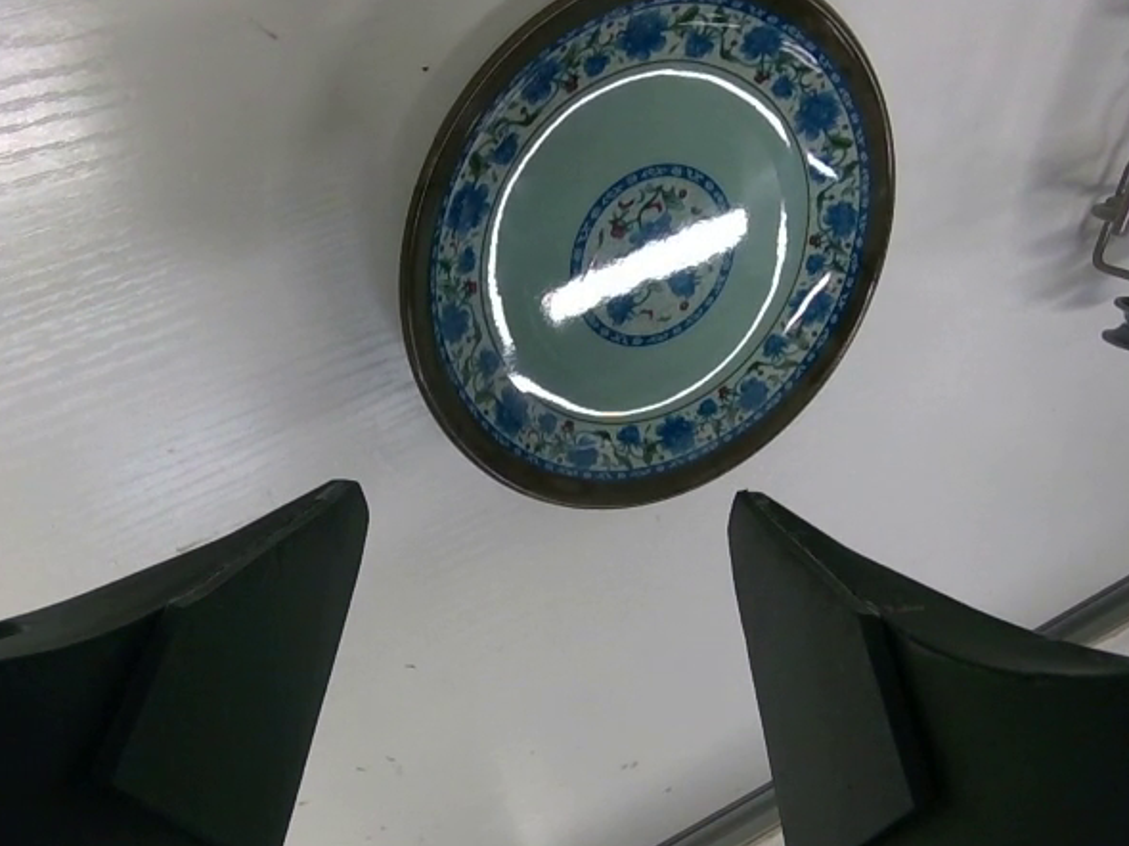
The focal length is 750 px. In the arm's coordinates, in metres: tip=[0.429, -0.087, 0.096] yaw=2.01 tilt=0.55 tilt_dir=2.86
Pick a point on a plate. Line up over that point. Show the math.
Plate: pixel (651, 221)
Spot straight below the gripper: (464, 382)
Error right in the image ≈ 0.059 m
Error up in the image ≈ 0.035 m
Image right, in the arm's axes = (cos(yaw), sin(yaw)) = (cos(2.01), sin(2.01)) = (-0.425, 0.905)
Image up, in the arm's axes = (-sin(yaw), cos(yaw)) = (-0.905, -0.425)
Move = error right · image right + error up · image up = 0.059 · (-0.425, 0.905) + 0.035 · (-0.905, -0.425) = (-0.057, 0.039) m
Target = tip + move = (0.429, -0.087) + (-0.057, 0.039) = (0.372, -0.048) m
Distance to move = √((-0.057)² + 0.039²) = 0.069 m
Already lined up (within 0.02 m)? 0.069 ≥ 0.02, so no
